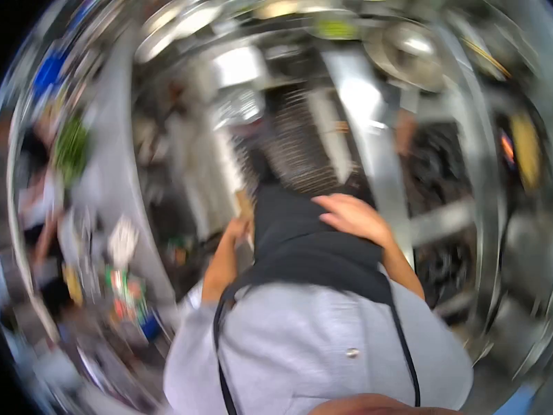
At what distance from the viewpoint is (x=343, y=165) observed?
1.151 m

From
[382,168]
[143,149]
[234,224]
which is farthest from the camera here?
[143,149]

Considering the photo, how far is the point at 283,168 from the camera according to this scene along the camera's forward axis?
4.400ft

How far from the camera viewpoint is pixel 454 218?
54.4cm

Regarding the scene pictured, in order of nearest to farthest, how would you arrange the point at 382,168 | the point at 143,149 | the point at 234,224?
1. the point at 382,168
2. the point at 234,224
3. the point at 143,149

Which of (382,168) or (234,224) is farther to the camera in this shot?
(234,224)

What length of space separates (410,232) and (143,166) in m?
1.068

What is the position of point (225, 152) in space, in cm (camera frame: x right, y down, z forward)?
(-34.8, -36.7, 137.0)

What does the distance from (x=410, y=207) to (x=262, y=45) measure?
3.151 feet

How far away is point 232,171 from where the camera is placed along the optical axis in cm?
135.6

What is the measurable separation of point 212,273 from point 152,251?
29.9 centimetres

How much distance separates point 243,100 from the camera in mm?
980

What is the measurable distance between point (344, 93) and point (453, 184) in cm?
47.5

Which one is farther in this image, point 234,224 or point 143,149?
point 143,149

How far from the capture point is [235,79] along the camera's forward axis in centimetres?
149.2

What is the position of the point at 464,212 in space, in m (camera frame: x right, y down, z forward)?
(0.664, 0.012, 0.533)

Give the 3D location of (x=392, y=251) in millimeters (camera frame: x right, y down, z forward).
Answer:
(215, 83, 347)

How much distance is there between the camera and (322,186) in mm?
1294

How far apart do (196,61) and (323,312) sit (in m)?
1.770

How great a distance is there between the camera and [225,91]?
1.041m

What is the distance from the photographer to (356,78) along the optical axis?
53.5cm

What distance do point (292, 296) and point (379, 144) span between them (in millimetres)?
507
